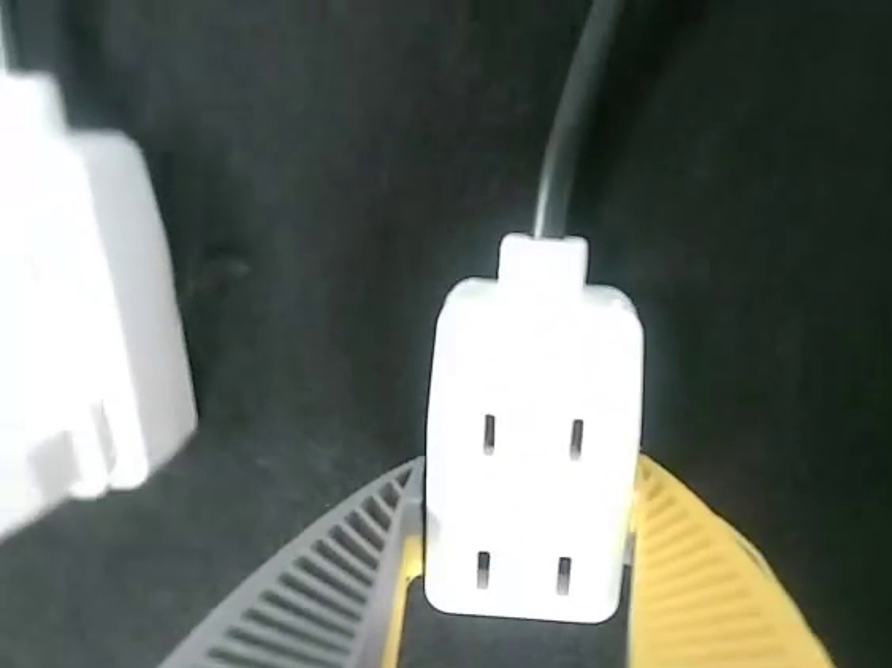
How long is the white plug at (533, 423)? -> 57 mm.
From this photo, how wide is the white plug at (533, 423)? -> 30 mm.
What depth does the camera see the white plug at (533, 423) at? -> 102 mm.
Checking: how far is the white plug at (533, 423) from the black cloth at (794, 197)? -> 51 mm.
